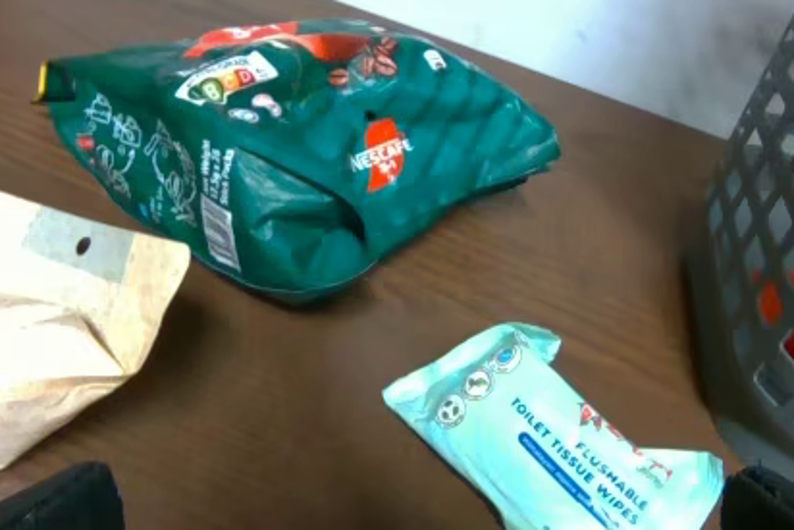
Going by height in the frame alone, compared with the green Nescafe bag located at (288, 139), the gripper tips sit lower.
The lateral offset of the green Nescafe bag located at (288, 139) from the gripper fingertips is 58 millimetres to the left.
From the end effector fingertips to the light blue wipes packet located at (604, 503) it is 148 millimetres.
